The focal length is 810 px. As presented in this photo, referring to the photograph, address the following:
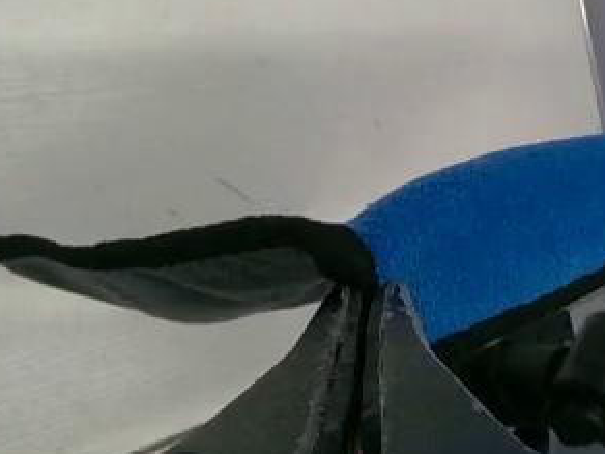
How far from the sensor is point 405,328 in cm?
11.6

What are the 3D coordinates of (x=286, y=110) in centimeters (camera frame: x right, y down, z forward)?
(-1.0, -7.9, 55.2)

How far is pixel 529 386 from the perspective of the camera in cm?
59.8

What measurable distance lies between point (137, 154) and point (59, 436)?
158mm

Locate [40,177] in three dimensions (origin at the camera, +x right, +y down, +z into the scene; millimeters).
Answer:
(-138, -28, 454)

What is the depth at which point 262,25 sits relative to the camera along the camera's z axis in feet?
1.78

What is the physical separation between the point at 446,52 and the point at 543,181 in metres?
0.49

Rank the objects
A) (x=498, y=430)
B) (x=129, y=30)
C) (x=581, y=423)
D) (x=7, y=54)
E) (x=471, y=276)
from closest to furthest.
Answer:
(x=498, y=430) < (x=471, y=276) < (x=7, y=54) < (x=129, y=30) < (x=581, y=423)

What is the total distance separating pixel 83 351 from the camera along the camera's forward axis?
46.4 cm

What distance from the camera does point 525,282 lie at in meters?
0.17

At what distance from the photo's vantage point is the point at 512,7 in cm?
70.5

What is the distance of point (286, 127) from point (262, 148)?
0.03 meters

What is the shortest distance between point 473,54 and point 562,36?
14.0 centimetres

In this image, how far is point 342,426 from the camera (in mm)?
88

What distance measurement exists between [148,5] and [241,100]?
0.08 meters

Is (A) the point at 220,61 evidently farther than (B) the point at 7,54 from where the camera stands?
Yes

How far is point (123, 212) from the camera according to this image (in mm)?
481

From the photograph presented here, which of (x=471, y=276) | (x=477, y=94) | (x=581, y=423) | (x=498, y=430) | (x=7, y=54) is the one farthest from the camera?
(x=477, y=94)

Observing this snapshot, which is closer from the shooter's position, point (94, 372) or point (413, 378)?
point (413, 378)

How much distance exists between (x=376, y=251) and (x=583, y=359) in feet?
1.49

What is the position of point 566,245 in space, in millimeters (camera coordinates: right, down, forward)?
(58, 4, 173)

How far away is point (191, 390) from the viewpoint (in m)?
0.50

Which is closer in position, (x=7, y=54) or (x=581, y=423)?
(x=7, y=54)
